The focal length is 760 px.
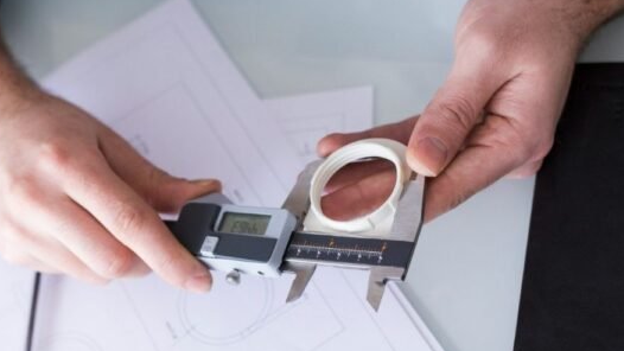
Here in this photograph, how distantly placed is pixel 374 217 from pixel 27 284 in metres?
0.48

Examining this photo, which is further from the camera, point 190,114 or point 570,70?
point 190,114

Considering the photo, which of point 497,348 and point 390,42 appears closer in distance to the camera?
point 497,348

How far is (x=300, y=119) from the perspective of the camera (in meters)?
0.79

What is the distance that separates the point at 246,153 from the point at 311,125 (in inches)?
2.9

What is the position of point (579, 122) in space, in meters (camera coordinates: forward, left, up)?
(0.70, -0.24, 0.05)

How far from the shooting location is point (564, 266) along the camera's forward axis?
64 centimetres

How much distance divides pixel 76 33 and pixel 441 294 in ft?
1.91

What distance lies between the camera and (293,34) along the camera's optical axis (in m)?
0.86

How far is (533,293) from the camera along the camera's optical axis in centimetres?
63

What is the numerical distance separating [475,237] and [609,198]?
117mm

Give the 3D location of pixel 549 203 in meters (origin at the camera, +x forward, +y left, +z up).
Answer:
(0.68, -0.21, -0.02)

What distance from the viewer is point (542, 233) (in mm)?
661

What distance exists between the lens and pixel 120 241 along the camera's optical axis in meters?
0.68

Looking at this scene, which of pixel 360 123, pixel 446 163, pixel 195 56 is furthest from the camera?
pixel 195 56

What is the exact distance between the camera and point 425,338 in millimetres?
667

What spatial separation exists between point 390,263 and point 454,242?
0.17 m

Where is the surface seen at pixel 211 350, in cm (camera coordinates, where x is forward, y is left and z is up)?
(73, 10, -17)

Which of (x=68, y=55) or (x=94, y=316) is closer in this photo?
(x=94, y=316)

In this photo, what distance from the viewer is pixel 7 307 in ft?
2.73

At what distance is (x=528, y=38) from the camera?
68 cm

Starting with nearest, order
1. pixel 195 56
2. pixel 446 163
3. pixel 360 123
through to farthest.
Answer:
pixel 446 163, pixel 360 123, pixel 195 56

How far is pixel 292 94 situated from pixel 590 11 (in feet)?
1.00
